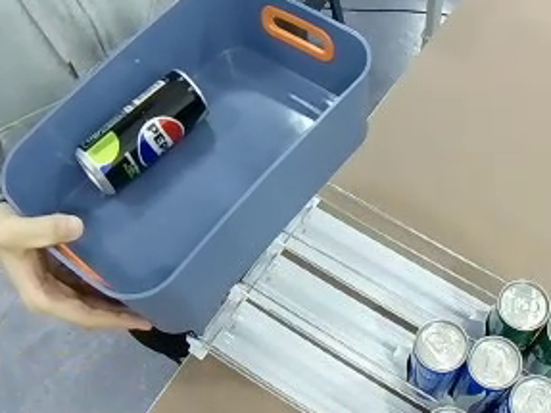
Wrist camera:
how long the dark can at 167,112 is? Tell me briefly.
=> The actual length of the dark can at 167,112 is close to 11.9 centimeters.
